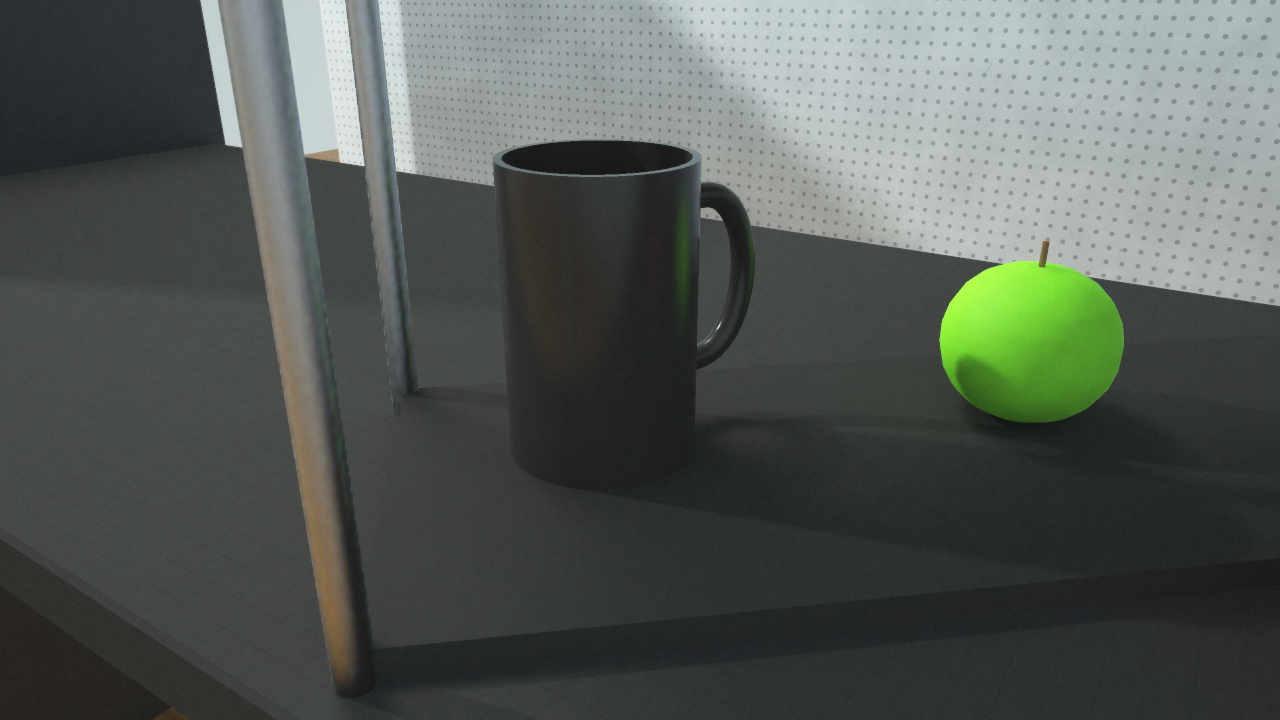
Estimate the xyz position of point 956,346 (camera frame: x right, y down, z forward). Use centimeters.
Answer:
(12.6, -0.5, 36.2)

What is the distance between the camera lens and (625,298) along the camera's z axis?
298 millimetres

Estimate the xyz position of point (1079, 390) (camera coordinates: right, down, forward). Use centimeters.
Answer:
(16.6, 1.2, 34.4)

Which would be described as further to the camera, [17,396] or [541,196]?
[17,396]

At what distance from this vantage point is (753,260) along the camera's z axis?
36.5 cm

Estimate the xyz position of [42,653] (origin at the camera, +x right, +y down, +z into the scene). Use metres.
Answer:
(-0.675, 0.332, 1.029)

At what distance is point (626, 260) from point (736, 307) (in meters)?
0.088

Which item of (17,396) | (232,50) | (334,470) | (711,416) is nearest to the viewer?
(232,50)

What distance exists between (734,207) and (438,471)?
0.492 feet

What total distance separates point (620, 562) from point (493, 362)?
0.198 metres

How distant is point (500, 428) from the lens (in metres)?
0.369

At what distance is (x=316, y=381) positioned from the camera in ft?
0.691

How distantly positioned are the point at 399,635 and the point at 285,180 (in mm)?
130

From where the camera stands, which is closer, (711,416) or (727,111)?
(711,416)

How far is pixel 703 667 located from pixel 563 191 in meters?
0.148

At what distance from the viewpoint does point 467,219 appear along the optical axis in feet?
2.406

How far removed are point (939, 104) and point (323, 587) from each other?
0.711 meters

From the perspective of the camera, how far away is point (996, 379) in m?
0.349

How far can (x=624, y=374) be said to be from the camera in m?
0.309

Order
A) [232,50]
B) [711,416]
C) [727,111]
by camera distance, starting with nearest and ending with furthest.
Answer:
1. [232,50]
2. [711,416]
3. [727,111]

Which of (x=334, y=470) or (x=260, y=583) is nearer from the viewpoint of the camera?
(x=334, y=470)

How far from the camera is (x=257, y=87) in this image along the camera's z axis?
0.605 ft

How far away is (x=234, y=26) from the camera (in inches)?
7.09
